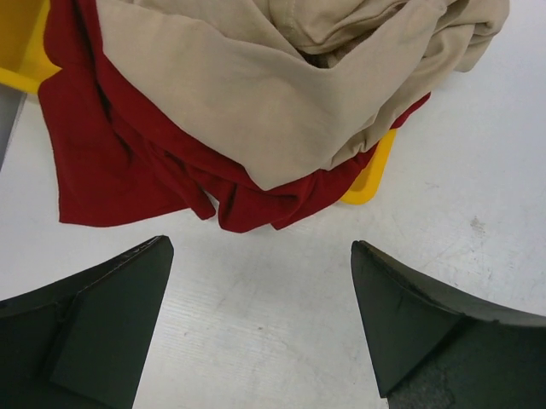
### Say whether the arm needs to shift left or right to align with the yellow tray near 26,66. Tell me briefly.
Confirmed: left.

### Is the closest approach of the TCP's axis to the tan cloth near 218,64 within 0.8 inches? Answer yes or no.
no

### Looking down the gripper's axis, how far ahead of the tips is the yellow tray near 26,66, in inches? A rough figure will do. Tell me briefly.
Estimated 9 inches.

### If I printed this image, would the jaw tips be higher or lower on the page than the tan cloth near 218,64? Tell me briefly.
The jaw tips are lower in the image.

